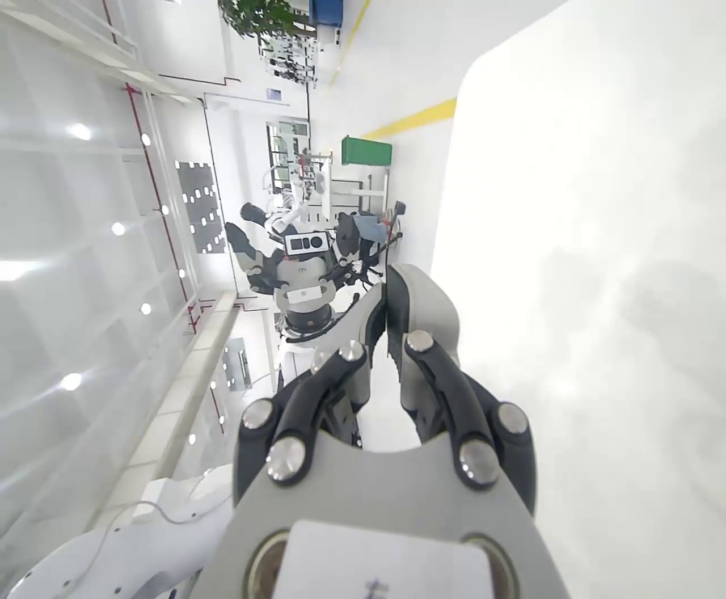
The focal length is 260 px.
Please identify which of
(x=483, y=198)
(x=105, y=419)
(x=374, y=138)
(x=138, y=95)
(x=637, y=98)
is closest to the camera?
(x=637, y=98)

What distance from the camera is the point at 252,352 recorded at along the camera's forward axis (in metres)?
5.99

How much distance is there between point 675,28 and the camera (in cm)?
17.9

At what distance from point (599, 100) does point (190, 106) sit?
25.426 feet

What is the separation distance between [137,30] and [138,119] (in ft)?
5.24

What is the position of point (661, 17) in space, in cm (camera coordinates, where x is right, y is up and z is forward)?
(20.8, 19.7, 18.6)

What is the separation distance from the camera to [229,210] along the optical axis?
20.077 ft

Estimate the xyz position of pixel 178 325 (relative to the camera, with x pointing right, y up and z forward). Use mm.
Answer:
(-4587, -1006, 5618)

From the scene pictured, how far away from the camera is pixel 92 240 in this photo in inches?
153.81

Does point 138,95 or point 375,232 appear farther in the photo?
point 138,95

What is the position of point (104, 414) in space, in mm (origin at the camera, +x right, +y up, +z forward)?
(-4289, -2063, 3855)

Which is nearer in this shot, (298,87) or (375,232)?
(375,232)

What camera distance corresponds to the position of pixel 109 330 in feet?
13.30

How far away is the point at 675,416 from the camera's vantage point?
19.1cm

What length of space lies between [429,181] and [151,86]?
654.3 cm

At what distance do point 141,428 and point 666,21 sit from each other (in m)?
6.83

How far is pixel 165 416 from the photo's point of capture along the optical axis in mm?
4680

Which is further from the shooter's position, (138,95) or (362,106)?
(138,95)

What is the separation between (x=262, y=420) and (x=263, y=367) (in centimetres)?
693.7

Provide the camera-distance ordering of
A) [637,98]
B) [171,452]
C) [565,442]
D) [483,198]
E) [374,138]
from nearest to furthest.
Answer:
[637,98] → [565,442] → [483,198] → [374,138] → [171,452]

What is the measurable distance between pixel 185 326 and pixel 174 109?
4771 mm

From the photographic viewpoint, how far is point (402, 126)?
88.72 inches

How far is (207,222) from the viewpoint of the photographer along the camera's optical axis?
19.767 ft
